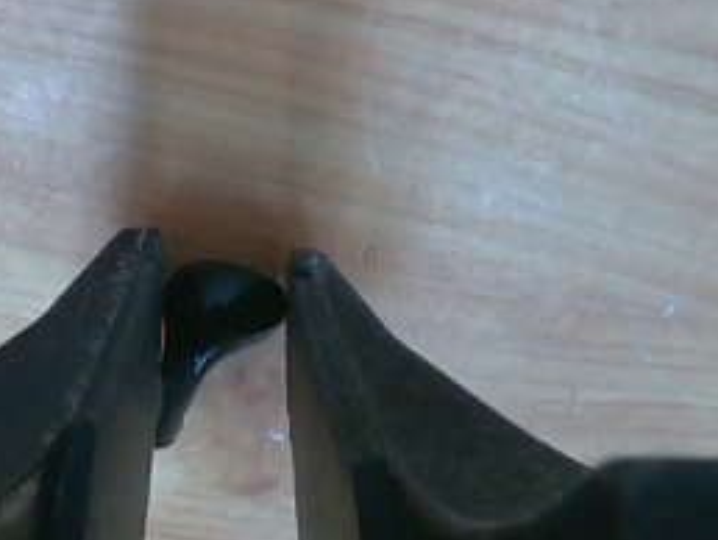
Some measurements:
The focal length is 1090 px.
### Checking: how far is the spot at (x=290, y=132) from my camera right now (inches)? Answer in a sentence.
From the viewpoint of this photo, the spot at (x=290, y=132) is 5.7 inches away.

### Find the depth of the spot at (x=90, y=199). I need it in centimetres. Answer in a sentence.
The distance between the lens and the spot at (x=90, y=199) is 14.7 centimetres.

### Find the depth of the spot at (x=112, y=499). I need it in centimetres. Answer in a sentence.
The spot at (x=112, y=499) is at a depth of 9.3 centimetres.

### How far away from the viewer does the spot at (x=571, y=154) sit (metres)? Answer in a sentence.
The z-distance from the camera to the spot at (x=571, y=154) is 0.148 metres.

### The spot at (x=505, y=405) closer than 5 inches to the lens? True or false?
false

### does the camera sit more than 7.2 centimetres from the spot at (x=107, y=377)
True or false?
true

